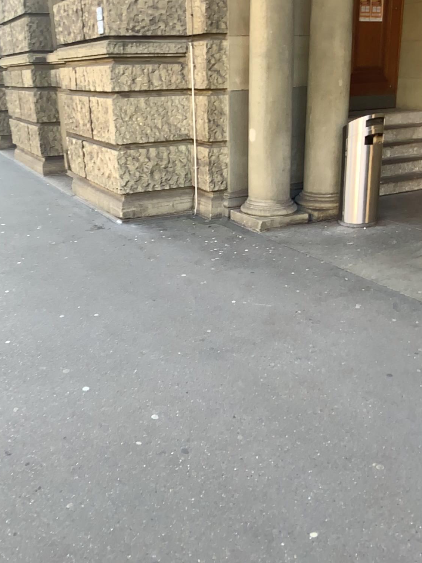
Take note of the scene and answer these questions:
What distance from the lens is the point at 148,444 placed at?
8.35 ft

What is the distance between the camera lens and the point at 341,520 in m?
2.12

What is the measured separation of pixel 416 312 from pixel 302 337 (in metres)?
0.82

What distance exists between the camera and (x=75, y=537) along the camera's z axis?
204 cm

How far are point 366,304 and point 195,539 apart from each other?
2.30 meters

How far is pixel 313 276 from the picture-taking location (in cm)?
445

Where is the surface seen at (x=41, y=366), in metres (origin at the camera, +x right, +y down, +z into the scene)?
(-0.93, 0.46, 3.23)

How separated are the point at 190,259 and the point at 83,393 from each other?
2.17m

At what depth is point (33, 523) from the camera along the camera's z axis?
6.89ft

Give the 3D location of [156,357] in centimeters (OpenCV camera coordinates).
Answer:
(-30, 43, 331)

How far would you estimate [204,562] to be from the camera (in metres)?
1.94

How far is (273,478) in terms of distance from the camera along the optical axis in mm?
2335

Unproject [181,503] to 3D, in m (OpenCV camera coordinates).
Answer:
(-0.11, 0.82, 2.20)

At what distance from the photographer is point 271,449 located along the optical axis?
8.22 ft

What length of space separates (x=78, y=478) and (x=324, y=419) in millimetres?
1114

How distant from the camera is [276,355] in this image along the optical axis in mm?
3324
